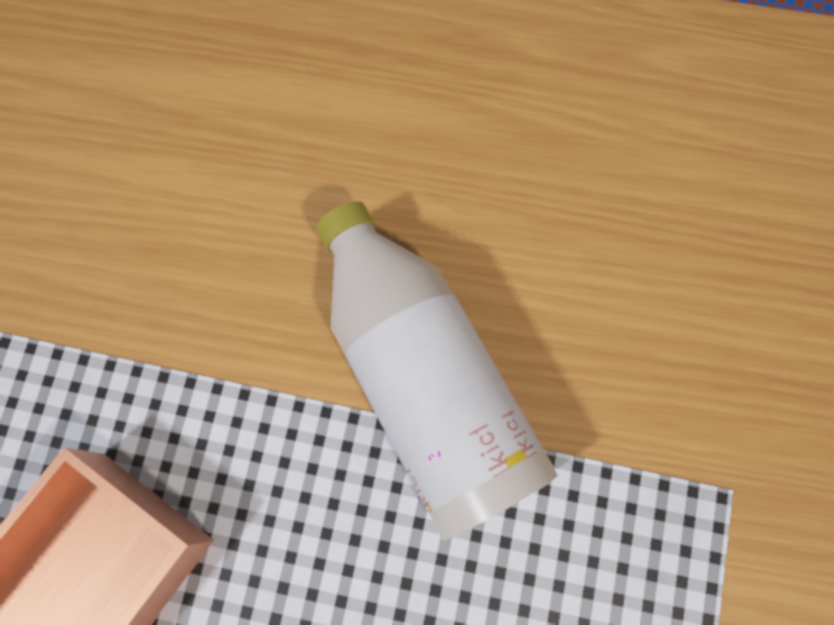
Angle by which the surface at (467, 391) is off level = 18 deg
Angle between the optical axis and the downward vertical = 14 deg
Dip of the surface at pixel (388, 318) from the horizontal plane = 10 deg
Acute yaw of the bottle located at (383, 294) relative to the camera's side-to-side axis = 62 deg
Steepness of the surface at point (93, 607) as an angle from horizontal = 0 deg
